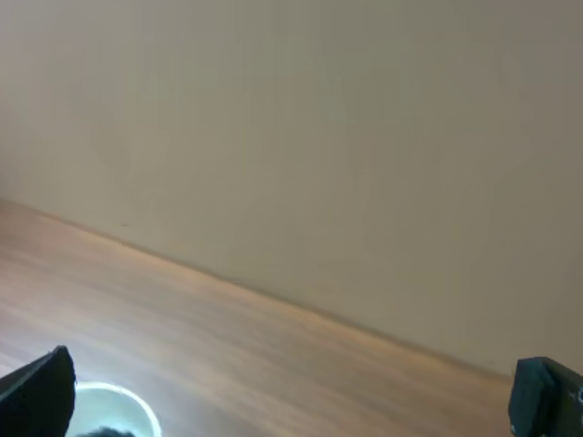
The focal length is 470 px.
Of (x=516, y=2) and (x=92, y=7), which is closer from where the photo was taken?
(x=516, y=2)

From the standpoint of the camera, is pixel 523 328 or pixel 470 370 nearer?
pixel 523 328

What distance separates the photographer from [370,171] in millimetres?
480

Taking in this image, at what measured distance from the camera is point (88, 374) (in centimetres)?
59.6

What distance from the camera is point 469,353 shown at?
564 mm

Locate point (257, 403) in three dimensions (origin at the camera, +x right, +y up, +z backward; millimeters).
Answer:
(-40, -217, -549)

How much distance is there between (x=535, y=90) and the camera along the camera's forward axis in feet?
1.183

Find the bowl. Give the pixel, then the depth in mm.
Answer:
(119, 410), 465 mm

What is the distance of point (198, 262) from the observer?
732 mm

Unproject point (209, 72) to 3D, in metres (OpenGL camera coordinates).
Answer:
(-0.089, 0.160, -0.507)

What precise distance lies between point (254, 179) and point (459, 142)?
0.251m

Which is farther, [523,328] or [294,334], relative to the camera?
[294,334]

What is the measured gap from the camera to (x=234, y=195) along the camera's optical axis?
603 mm

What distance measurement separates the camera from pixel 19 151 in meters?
0.801

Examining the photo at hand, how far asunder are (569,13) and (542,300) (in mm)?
280

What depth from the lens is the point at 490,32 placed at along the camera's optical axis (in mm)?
351

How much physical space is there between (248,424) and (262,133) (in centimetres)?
32.8

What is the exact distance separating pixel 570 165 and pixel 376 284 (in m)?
0.263
